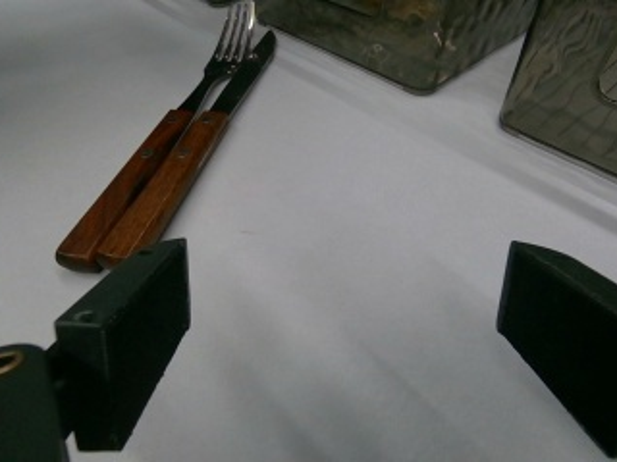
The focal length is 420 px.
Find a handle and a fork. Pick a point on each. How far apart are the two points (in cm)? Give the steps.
Handle: pixel (139, 228), depth: about 15.6 cm
Fork: pixel (76, 249), depth: about 15.2 cm
Difference in the image plane: about 2.3 cm
Depth difference = 15.6 - 15.2 = 0.4 cm
Distance = sqrt(difference in the image plane^2 + depth difference^2) = sqrt(2.3^2 + 0.4^2) = 2.3 cm
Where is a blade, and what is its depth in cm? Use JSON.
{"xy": [253, 66], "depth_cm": 24.6}
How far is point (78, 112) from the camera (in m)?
0.230
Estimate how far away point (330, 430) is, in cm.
11.8
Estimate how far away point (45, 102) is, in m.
0.239
